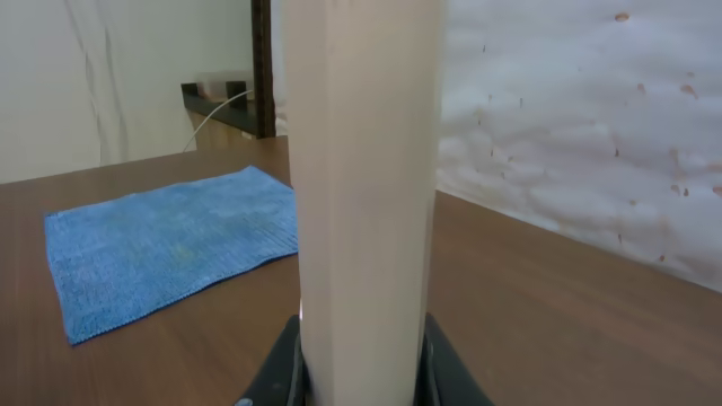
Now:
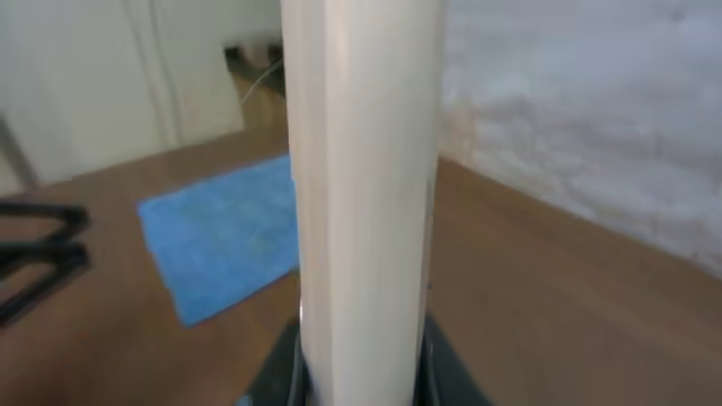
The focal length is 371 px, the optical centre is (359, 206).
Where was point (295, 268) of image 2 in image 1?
[228, 277]
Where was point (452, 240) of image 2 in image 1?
hidden
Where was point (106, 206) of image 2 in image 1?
[5, 215]
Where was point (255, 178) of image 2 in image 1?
[196, 193]
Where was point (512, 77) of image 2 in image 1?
[469, 86]
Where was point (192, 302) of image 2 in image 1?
[86, 315]
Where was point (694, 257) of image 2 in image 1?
[661, 263]
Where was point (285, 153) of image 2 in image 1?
[234, 173]
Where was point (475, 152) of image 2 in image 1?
[433, 167]
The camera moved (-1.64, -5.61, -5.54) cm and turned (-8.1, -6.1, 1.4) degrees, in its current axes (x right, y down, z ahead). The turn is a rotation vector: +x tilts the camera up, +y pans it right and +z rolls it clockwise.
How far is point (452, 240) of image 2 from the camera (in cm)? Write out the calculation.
In image 1: hidden, so can't triangulate
Depth ≈ 52.6 cm
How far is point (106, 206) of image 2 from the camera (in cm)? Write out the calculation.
In image 1: (5, 215)
Lens distortion: small
Corrected for the turn = (5, 215) rotated by (8.1, 6.1, -1.4) degrees = (72, 171)
Disparity in y = 171 − 206 = -35 px
Pixels from centre = 171 − 206 = -35 px
Depth = (focal length × move down − pixels from centre × move ahead) / disparity = (371 × (-5.61) − (-35) × (-5.54)) / (-35) = (-2081.31 − 193.9) / (-35) = -2275.21 / (-35) = 65.0 cm
